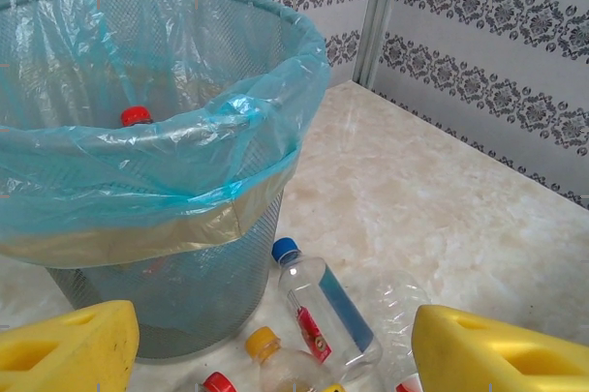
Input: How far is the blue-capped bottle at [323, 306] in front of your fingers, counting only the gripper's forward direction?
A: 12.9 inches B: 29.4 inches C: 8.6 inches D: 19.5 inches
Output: C
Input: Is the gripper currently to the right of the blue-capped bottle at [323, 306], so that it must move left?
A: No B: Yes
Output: A
